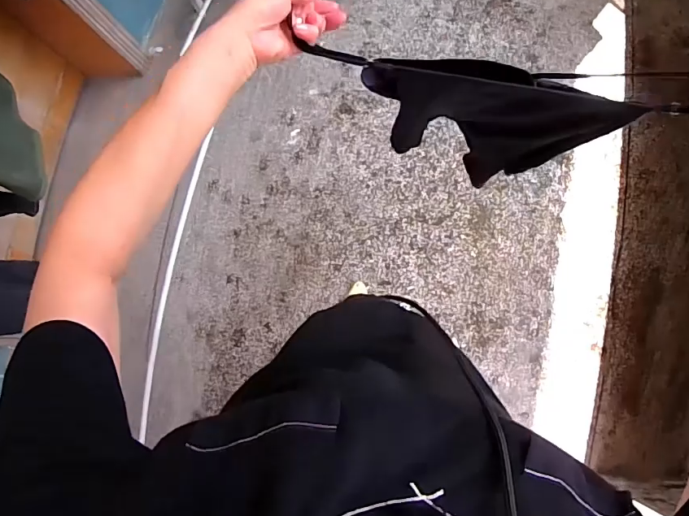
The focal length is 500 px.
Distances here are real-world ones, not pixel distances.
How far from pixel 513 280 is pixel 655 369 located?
0.528m

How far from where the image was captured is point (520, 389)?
4.255 ft

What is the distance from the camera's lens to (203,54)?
1.112 feet

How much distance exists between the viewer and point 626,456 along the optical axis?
1.217m

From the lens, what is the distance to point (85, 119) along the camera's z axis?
5.210 ft

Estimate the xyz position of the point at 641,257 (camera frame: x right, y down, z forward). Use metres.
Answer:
(0.868, 0.001, 1.289)

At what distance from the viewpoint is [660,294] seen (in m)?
1.275

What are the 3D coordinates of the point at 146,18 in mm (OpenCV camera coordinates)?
(-738, -810, 1519)

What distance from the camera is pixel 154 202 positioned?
1.123 ft

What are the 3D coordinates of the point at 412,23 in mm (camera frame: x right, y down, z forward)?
(186, -746, 1460)

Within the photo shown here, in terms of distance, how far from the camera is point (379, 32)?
146.9 centimetres

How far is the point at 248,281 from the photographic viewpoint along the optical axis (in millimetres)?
1452

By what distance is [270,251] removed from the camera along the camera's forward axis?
1.454m
